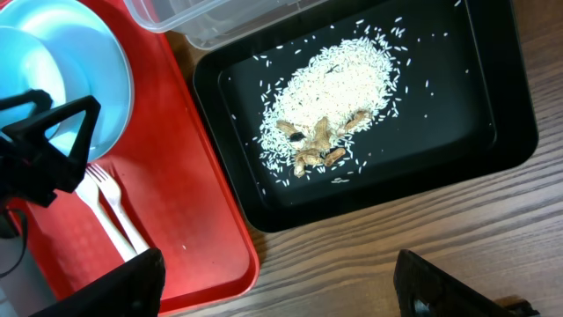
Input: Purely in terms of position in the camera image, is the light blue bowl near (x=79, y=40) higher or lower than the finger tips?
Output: higher
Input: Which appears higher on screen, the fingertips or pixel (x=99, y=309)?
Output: the fingertips
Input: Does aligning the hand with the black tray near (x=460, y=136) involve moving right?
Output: yes
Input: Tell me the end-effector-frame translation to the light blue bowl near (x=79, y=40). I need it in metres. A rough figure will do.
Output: left: 0.22 m, then up: 0.06 m, then forward: 0.26 m
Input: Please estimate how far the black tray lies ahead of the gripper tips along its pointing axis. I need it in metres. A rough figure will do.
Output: 0.19 m
